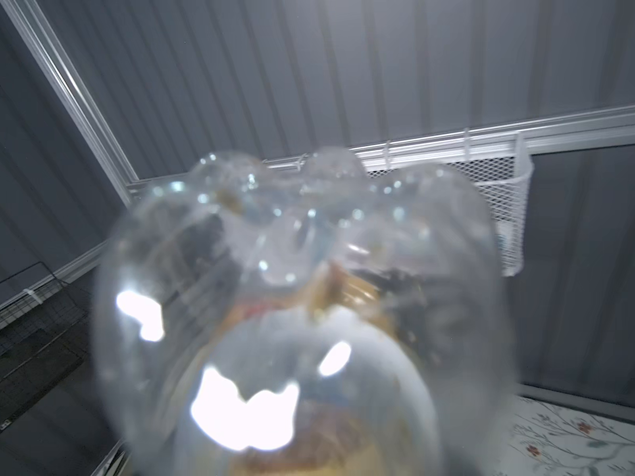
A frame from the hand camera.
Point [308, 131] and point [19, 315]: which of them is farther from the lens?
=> point [19, 315]
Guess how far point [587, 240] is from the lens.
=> 14.3 inches
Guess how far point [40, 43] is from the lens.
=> 20.3 inches
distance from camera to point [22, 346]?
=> 19.3 inches
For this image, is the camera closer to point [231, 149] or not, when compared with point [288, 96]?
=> nope
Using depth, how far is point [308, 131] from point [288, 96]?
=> 2.2 inches
